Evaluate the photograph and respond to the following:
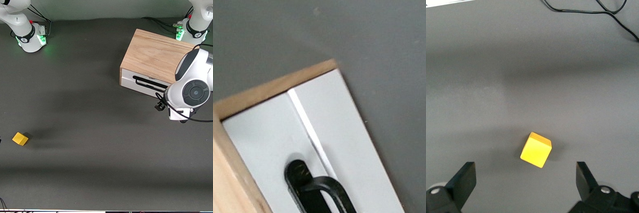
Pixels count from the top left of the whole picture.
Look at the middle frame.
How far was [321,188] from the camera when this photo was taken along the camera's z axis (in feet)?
0.808

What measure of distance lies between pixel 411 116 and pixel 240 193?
0.224 metres

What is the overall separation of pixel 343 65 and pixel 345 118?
7.8 centimetres

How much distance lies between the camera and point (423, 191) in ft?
1.272

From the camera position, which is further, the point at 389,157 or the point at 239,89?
the point at 239,89

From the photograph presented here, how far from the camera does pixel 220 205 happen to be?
0.233 metres

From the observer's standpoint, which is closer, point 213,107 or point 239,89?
point 213,107

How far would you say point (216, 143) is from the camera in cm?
21.6

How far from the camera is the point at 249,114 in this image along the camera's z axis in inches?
9.62

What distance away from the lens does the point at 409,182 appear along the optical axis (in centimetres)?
39.3

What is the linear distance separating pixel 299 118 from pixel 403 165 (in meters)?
0.174

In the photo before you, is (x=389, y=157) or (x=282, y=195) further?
(x=389, y=157)

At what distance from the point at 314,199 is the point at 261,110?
0.082 m

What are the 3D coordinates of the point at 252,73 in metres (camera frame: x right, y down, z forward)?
(-0.088, -0.043, 0.456)

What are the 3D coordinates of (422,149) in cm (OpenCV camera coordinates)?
(12.6, 5.3, 37.3)

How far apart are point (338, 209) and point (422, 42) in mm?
204

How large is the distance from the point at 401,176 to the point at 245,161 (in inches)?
9.33

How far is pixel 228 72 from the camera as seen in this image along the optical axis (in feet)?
1.554

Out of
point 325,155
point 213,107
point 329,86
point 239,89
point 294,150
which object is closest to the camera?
point 213,107

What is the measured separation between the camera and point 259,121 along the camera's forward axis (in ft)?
0.818

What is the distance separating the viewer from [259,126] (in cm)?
24.7

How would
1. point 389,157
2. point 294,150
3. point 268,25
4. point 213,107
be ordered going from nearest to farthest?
point 213,107
point 294,150
point 389,157
point 268,25

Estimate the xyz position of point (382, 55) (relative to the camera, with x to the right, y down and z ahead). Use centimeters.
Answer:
(7.3, -5.8, 36.4)
